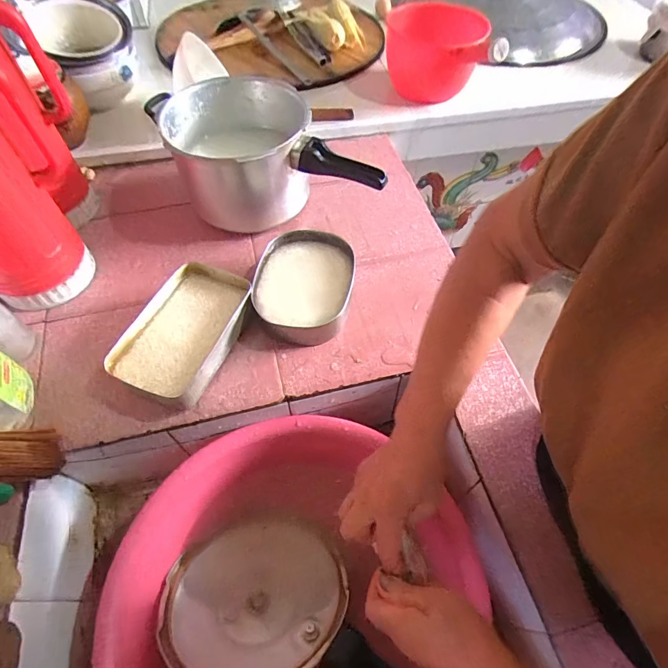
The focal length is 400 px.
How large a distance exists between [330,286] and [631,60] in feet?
3.205

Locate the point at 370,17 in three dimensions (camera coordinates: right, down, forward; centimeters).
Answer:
(9.4, -80.3, 108.3)

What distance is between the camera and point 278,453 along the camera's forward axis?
544mm

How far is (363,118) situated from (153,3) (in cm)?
83.0

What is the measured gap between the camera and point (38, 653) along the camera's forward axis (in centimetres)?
41.8

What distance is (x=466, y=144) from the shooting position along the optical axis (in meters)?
0.894

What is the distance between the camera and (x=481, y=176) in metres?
1.024

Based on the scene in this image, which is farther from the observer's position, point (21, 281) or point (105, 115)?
point (105, 115)

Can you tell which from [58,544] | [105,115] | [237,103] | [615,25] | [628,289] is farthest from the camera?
[615,25]

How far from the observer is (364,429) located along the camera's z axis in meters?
0.512

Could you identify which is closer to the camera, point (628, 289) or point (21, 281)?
point (628, 289)

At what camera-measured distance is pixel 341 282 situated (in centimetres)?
56.6

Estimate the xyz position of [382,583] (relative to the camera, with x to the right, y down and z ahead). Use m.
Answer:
(0.044, 0.223, 0.339)

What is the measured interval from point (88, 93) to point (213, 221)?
0.375 meters

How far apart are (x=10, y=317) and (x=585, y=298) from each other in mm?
609

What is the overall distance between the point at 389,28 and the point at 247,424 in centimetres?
79.8

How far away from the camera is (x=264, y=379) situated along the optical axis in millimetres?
517

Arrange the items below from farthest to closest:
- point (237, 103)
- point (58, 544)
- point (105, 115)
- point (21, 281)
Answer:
point (105, 115) > point (237, 103) > point (21, 281) > point (58, 544)

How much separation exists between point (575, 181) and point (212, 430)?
0.463 m

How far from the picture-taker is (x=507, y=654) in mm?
273

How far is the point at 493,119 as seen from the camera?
863 mm

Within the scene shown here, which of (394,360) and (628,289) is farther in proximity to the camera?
(394,360)

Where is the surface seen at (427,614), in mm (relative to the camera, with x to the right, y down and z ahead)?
(76, 228, 306)
